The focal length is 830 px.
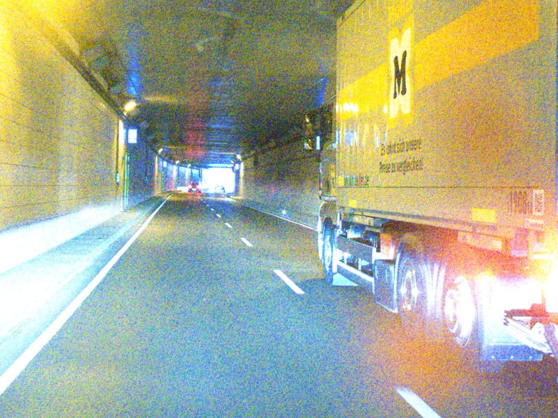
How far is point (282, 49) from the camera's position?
2028 cm

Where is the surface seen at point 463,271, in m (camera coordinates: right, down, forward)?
(1.61, 0.52, 7.53)

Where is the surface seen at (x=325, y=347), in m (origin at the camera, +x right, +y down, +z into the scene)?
(0.45, 1.28, 8.21)

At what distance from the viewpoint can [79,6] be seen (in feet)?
50.2

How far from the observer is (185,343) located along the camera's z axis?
8.19 m

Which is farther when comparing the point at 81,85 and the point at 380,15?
the point at 81,85

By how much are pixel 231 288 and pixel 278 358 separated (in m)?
5.01

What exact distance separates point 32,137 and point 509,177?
9.27 metres

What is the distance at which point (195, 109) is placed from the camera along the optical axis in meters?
37.5

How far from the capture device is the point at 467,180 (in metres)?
7.01

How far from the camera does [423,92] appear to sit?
8.26 metres

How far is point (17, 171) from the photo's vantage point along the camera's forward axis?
39.9 feet

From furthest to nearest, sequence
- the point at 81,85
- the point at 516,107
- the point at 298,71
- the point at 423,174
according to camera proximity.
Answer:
the point at 298,71, the point at 81,85, the point at 423,174, the point at 516,107

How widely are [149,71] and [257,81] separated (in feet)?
12.1

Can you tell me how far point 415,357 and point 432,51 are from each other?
2.74 meters

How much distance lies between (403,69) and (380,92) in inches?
48.3

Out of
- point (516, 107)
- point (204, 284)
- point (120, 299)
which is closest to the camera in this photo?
point (516, 107)

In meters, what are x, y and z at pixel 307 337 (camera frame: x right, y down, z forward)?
(0.28, 1.25, 8.60)

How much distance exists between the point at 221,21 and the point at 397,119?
27.5ft

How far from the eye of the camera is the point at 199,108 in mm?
36698

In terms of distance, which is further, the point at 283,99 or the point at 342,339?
the point at 283,99

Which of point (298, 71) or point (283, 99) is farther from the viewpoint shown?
point (283, 99)

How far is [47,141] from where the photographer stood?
14885 mm
